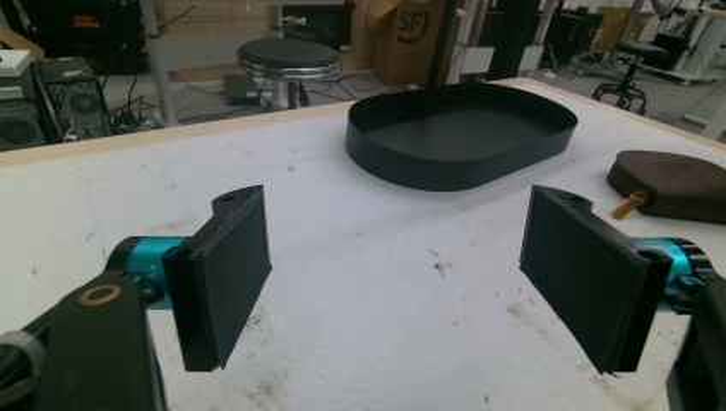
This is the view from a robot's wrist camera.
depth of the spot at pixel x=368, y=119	16.0 inches
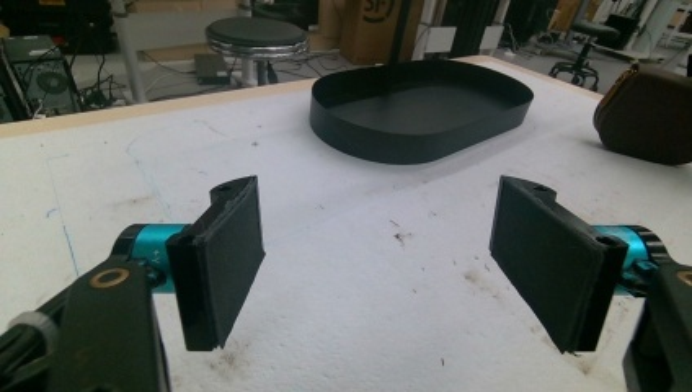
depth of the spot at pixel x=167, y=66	84.4 inches
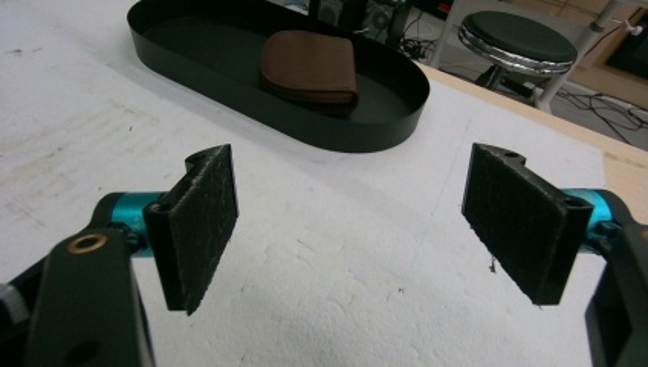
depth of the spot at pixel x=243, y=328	6.2 inches
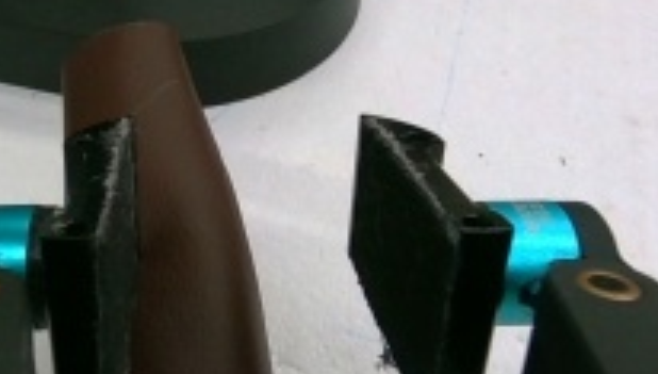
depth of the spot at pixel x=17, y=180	8.6 inches
